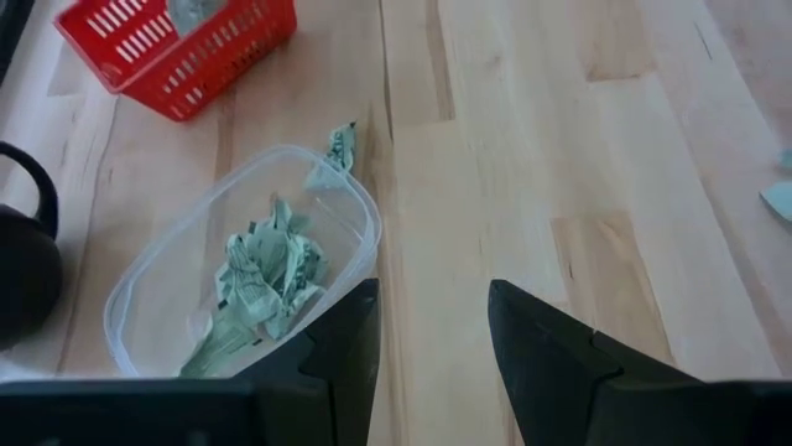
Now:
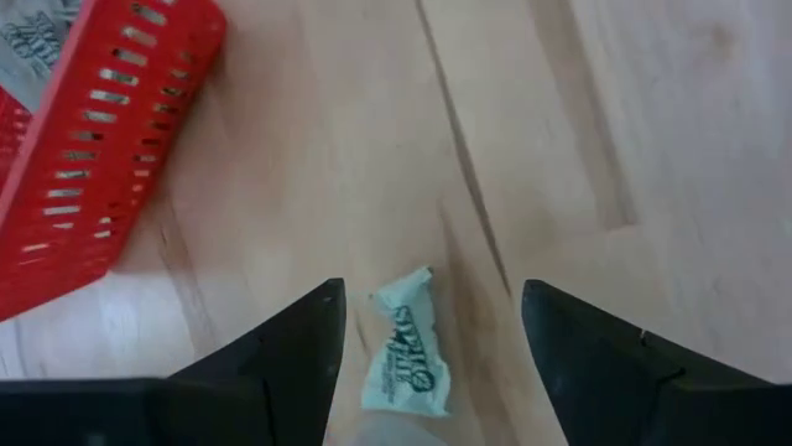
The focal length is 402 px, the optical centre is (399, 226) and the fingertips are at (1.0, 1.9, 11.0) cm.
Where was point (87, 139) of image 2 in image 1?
[210, 46]
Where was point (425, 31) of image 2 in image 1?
[382, 43]
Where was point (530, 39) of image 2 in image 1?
[424, 47]
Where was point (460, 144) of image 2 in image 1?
[386, 82]
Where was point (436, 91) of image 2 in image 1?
[381, 64]
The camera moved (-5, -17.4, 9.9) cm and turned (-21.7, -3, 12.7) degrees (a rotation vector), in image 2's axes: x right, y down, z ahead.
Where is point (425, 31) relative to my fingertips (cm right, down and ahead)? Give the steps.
Same point in image 1: (382, 43)
Lens distortion: small
Corrected for the turn = (382, 43) rotated by (21.7, 3, -12.7) degrees = (329, -180)
Parallax in y = -180 − 31 = -211 px
Pixels from centre = -180 − 226 = -406 px
Depth = (focal length × move down − pixels from centre × move ahead) / parallax = (402 × (-17.4) − (-406) × 9.9) / (-211) = (-6994.8 − (-4019.4)) / (-211) = -2975.4 / (-211) = 14.1 cm
Right of the camera = (x − centre x) × depth / focal length = (425 − 399) × 14.1 / 402 = 0.9 cm
Down from the camera = (y − centre y) × depth / focal length = (31 − 226) × 14.1 / 402 = -6.8 cm
Offset = (right, down, depth) − fingertips = (0.9, -6.8, 14.1) − (1.0, 1.9, 11.0) = (-0.1, -8.7, 3.1) cm
Between the fingers? no
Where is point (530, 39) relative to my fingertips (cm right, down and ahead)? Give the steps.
Same point in image 1: (424, 47)
Lens distortion: small
Corrected for the turn = (424, 47) rotated by (21.7, 3, -12.7) degrees = (383, -190)
Parallax in y = -190 − 39 = -229 px
Pixels from centre = -190 − 226 = -416 px
Depth = (focal length × move down − pixels from centre × move ahead) / parallax = (402 × (-17.4) − (-416) × 9.9) / (-229) = (-6994.8 − (-4118.4)) / (-229) = -2876.4 / (-229) = 12.6 cm
Right of the camera = (x − centre x) × depth / focal length = (530 − 399) × 12.6 / 402 = 4.1 cm
Down from the camera = (y − centre y) × depth / focal length = (39 − 226) × 12.6 / 402 = -5.9 cm
Offset = (right, down, depth) − fingertips = (4.1, -5.9, 12.6) − (1.0, 1.9, 11.0) = (3.1, -7.8, 1.6) cm
Between the fingers? no
